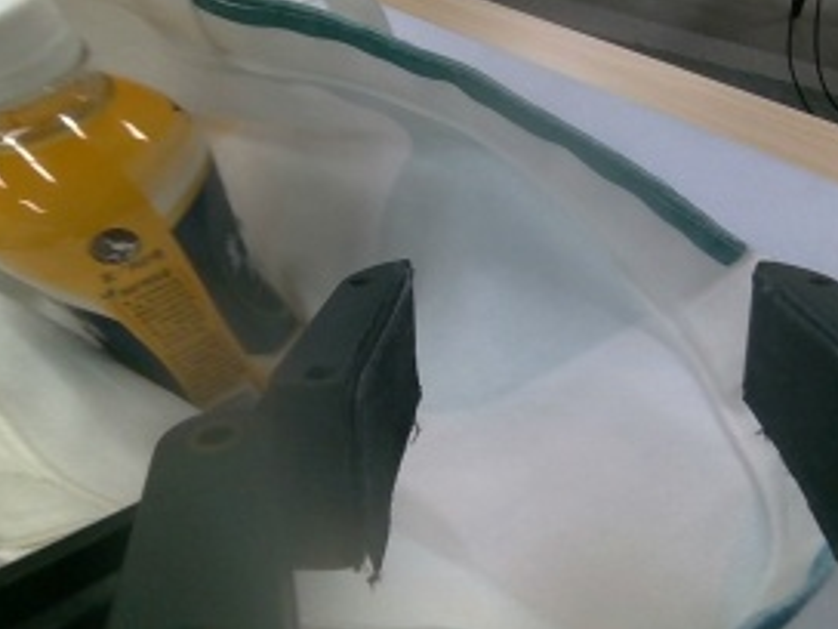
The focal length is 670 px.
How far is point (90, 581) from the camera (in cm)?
6.3
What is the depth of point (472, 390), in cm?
22.3
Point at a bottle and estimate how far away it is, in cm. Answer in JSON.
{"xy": [90, 201], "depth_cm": 15.6}
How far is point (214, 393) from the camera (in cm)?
21.5
